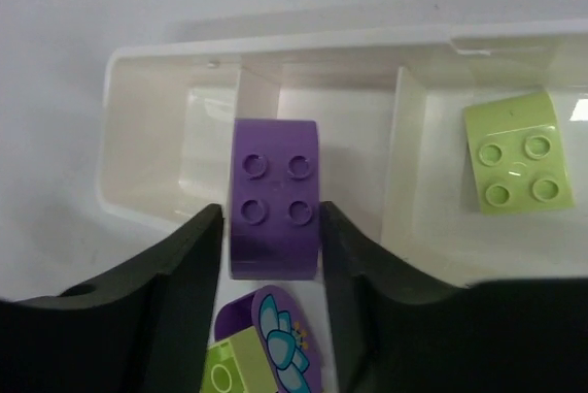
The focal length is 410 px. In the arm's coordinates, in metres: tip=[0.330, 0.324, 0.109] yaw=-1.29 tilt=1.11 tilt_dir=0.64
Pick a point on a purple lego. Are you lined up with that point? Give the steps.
Purple lego: pixel (274, 182)
Spot straight below the gripper: (270, 211)
Error right in the picture ≈ 0.005 m
Error up in the picture ≈ 0.010 m
Picture right, in the arm's axes = (cos(yaw), sin(yaw)) = (cos(-1.29), sin(-1.29)) = (0.277, -0.961)
Picture up, in the arm's axes = (-sin(yaw), cos(yaw)) = (0.961, 0.277)
Move = error right × picture right + error up × picture up = 0.005 × (0.277, -0.961) + 0.010 × (0.961, 0.277) = (0.011, -0.002) m
New position = tip + move = (0.330, 0.324) + (0.011, -0.002) = (0.341, 0.322) m
Length of the move = √(0.011² + (-0.002)²) = 0.011 m
Lined up (within 0.02 m)? 0.011 < 0.02, so yes
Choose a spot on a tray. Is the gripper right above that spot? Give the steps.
Tray: pixel (149, 73)
Spot straight below the gripper: (270, 211)
Error right in the picture ≈ -0.124 m
Error up in the picture ≈ 0.087 m
Picture right, in the arm's axes = (cos(yaw), sin(yaw)) = (cos(-1.29), sin(-1.29)) = (0.277, -0.961)
Picture up, in the arm's axes = (-sin(yaw), cos(yaw)) = (0.961, 0.277)
Move = error right × picture right + error up × picture up = -0.124 × (0.277, -0.961) + 0.087 × (0.961, 0.277) = (0.049, 0.143) m
New position = tip + move = (0.330, 0.324) + (0.049, 0.143) = (0.379, 0.467) m
Length of the move = √(0.049² + 0.143²) = 0.151 m
Lined up (within 0.02 m)? 0.151 ≥ 0.02, so no
